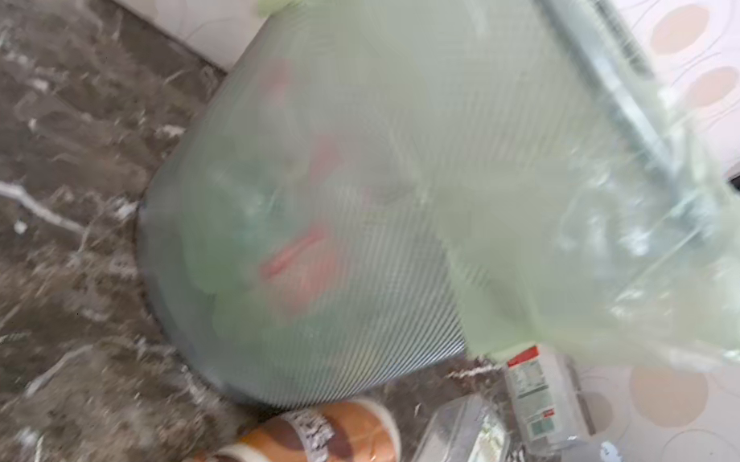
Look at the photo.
pixel (484,18) depth value - 178 mm
depth at pixel (524,285) - 210 mm
pixel (125,456) camera distance - 283 mm
pixel (383,366) distance from viewpoint - 310 mm
